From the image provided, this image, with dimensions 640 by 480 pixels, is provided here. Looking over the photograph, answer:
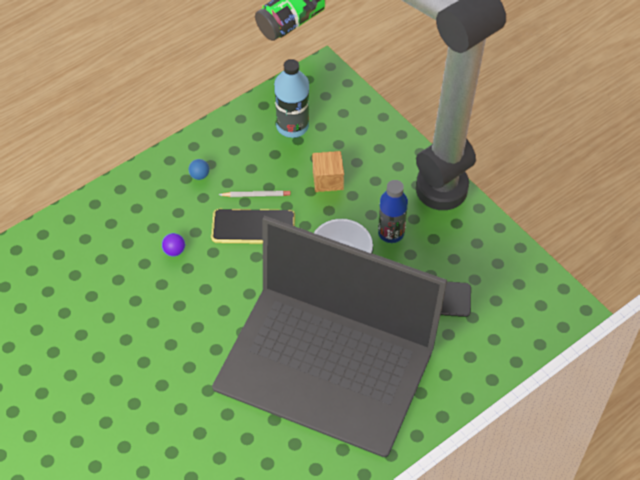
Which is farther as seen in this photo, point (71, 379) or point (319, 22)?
point (319, 22)

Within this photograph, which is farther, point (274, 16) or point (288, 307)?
point (274, 16)

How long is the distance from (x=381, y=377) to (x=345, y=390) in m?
0.067

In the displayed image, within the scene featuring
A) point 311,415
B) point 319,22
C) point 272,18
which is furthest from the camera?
point 319,22

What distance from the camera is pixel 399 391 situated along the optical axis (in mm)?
2065

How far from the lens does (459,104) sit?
6.758 ft

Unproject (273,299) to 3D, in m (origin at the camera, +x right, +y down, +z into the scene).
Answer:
(-0.083, 0.106, 2.168)

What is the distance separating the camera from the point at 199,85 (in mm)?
3681

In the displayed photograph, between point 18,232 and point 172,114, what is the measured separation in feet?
4.612

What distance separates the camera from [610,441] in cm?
302.4

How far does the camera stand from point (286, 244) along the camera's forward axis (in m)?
2.051

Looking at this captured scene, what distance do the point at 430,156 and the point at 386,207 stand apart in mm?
127

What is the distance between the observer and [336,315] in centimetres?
214.5

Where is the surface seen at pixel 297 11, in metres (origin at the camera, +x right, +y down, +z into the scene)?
(-0.044, -0.450, 2.390)

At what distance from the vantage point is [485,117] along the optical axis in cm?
361.2

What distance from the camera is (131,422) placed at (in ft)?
6.710

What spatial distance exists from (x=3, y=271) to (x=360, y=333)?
66.3cm
